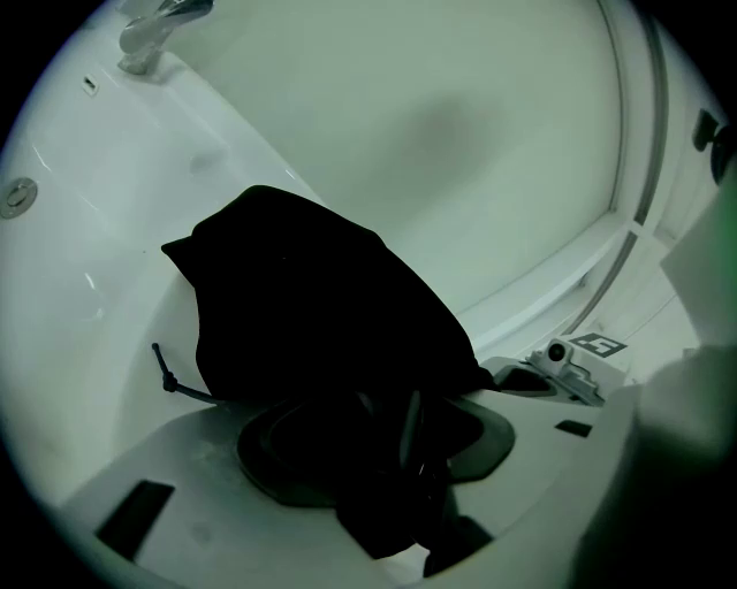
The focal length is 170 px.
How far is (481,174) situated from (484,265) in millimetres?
410

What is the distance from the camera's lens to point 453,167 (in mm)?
385

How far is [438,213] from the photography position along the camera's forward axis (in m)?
0.481

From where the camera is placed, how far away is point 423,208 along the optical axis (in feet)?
1.517

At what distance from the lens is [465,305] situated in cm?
89.8

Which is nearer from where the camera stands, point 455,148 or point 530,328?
point 455,148

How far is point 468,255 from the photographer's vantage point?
0.634 meters

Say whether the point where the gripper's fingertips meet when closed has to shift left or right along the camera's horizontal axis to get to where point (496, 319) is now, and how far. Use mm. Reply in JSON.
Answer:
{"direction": "right", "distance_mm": 689}

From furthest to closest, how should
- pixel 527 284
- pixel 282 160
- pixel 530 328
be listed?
pixel 530 328
pixel 527 284
pixel 282 160

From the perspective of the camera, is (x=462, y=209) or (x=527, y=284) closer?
(x=462, y=209)

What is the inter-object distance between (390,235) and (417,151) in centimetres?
24.0

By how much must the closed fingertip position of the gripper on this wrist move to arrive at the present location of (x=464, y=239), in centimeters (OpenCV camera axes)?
(33.8, -25.1, 46.2)

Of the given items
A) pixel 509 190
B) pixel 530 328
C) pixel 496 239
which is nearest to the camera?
pixel 509 190

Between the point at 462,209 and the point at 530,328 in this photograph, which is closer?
the point at 462,209

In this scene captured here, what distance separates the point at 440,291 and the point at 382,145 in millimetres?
618

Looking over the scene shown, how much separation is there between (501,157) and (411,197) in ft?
1.074

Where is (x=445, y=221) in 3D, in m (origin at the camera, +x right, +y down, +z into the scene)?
(0.241, -0.232, 0.505)

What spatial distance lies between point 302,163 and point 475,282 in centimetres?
83.1

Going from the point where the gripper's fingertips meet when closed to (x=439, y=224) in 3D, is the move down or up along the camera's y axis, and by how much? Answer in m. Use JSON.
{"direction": "up", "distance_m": 0.274}

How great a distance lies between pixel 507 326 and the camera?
0.833 meters

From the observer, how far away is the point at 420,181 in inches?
15.85

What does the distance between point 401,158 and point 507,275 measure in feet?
2.716

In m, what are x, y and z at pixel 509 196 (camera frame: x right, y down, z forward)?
(0.494, -0.346, 0.467)

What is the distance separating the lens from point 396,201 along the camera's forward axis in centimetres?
43.4

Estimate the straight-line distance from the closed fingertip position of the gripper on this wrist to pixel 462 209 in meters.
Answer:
0.572

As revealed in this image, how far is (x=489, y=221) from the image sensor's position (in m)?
0.534

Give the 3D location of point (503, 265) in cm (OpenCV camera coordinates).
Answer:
(65.9, -14.2, 72.4)
